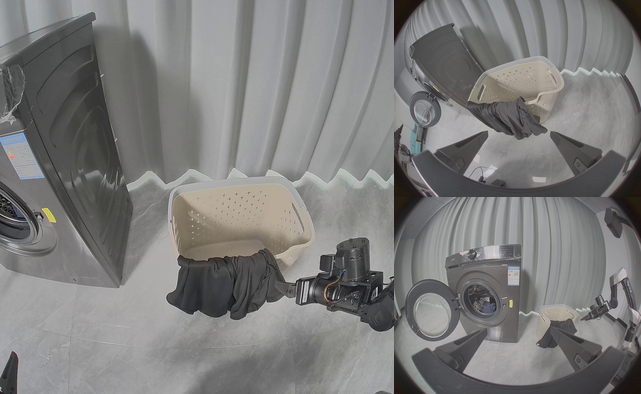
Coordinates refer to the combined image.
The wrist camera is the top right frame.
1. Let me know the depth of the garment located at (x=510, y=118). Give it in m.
0.228 meters
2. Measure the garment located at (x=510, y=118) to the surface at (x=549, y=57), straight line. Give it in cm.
69.5 centimeters
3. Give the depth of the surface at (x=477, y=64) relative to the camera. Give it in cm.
54.8 centimeters
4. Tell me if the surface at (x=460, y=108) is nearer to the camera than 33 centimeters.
Nope
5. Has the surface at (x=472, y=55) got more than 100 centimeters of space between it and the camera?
Nope
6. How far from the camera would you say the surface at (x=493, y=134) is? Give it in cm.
49.0 centimeters
